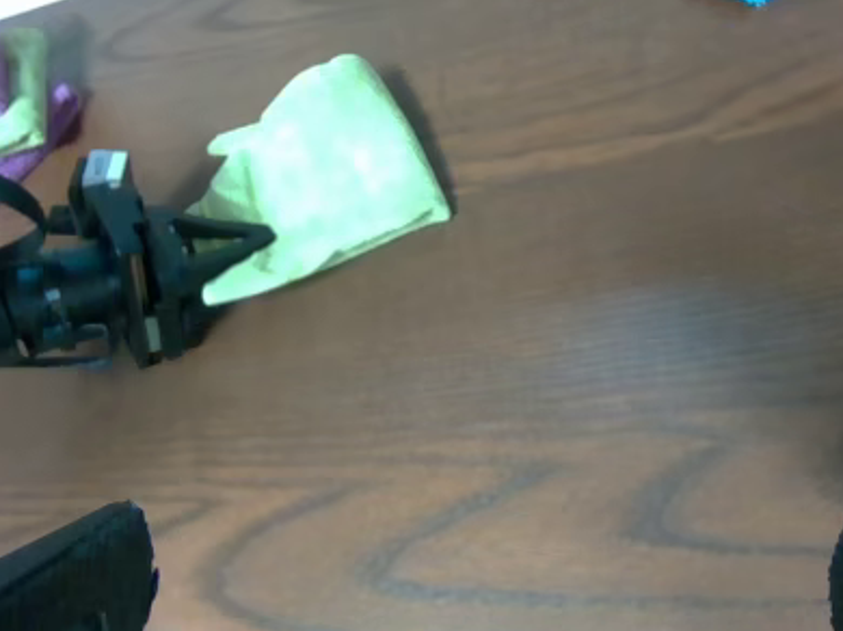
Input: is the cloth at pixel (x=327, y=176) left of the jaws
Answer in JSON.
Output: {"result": true}
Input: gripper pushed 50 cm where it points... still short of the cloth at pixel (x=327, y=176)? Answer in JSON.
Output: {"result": false}
